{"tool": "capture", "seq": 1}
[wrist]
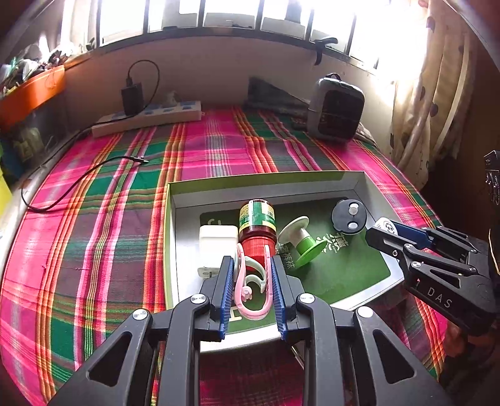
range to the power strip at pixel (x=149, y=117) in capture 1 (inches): 12.7
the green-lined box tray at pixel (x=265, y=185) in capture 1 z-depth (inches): 7.9
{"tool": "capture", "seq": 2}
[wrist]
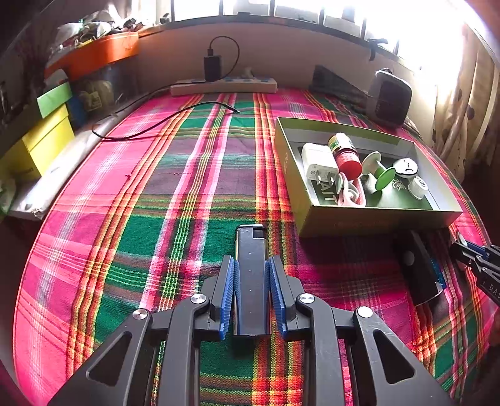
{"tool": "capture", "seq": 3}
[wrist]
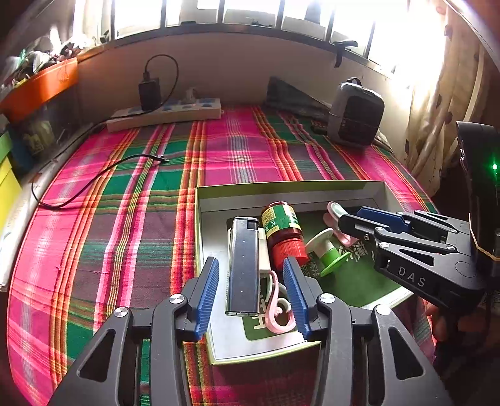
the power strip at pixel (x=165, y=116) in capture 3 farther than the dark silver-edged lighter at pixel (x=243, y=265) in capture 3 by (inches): 7.7
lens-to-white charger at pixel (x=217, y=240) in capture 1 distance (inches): 5.9
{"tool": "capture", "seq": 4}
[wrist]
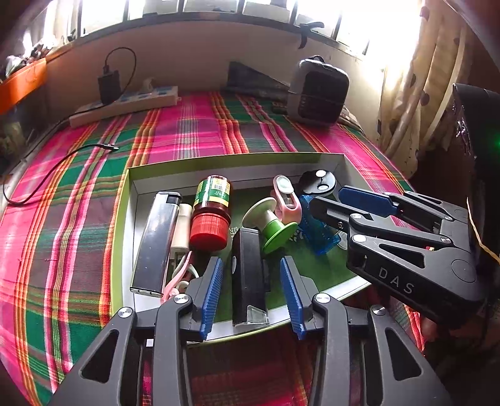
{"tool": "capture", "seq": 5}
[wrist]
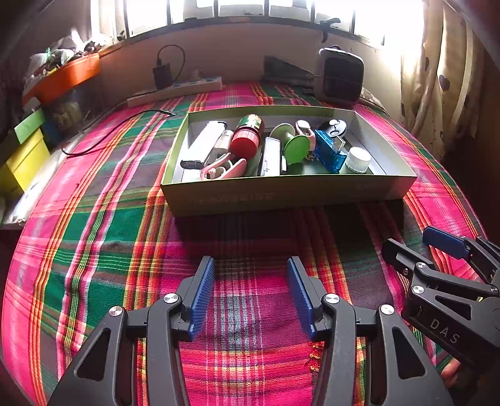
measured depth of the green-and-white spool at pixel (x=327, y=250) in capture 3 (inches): 6.1
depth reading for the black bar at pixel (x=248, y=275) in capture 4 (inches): 4.5
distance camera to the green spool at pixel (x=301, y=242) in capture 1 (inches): 6.1
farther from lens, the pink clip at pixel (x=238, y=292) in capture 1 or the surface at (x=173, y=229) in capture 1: surface at (x=173, y=229) in capture 1
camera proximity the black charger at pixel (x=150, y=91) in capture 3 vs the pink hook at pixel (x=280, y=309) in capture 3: pink hook
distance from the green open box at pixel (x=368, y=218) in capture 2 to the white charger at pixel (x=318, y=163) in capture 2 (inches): 2.9
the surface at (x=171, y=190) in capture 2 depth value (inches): 6.8
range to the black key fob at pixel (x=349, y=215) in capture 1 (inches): 7.6
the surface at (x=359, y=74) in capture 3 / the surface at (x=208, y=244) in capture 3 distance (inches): 23.7
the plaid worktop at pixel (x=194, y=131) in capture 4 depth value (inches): 10.3
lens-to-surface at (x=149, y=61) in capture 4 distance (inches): 11.9
